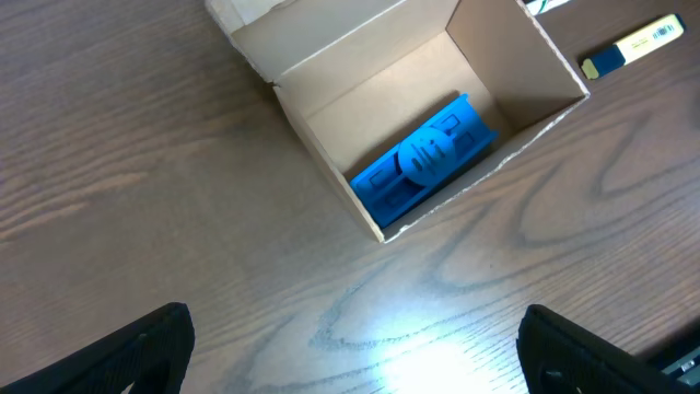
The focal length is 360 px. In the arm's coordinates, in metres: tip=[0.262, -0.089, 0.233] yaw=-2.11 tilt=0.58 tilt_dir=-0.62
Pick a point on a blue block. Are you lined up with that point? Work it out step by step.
Blue block: at (397, 182)
Going straight down, the gripper lands at: (337, 265)
Offset right in the picture ≈ 0.052 m
Offset up in the picture ≈ 0.077 m
Picture right, in the arm's axes = (cos(yaw), sin(yaw)) = (cos(-2.11), sin(-2.11)) = (-0.513, -0.858)
Picture up, in the arm's axes = (-sin(yaw), cos(yaw)) = (0.858, -0.513)
Move = offset right × picture right + offset up × picture up = 0.052 × (-0.513, -0.858) + 0.077 × (0.858, -0.513) = (0.039, -0.084) m
Target = tip + move = (0.262, -0.089) + (0.039, -0.084) = (0.301, -0.173) m
Distance to move = √(0.039² + (-0.084)²) = 0.093 m
Lined up (within 0.02 m)? 0.093 ≥ 0.02, so no
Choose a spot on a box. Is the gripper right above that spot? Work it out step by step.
Box: at (368, 61)
Going straight down, the gripper lands at: (337, 265)
Offset right in the picture ≈ 0.024 m
Offset up in the picture ≈ 0.187 m
Picture right, in the arm's axes = (cos(yaw), sin(yaw)) = (cos(-2.11), sin(-2.11)) = (-0.513, -0.858)
Picture up, in the arm's axes = (-sin(yaw), cos(yaw)) = (0.858, -0.513)
Move = offset right × picture right + offset up × picture up = 0.024 × (-0.513, -0.858) + 0.187 × (0.858, -0.513) = (0.148, -0.117) m
Target = tip + move = (0.262, -0.089) + (0.148, -0.117) = (0.410, -0.206) m
Distance to move = √(0.148² + (-0.117)²) = 0.189 m
Lined up (within 0.02 m)? 0.189 ≥ 0.02, so no
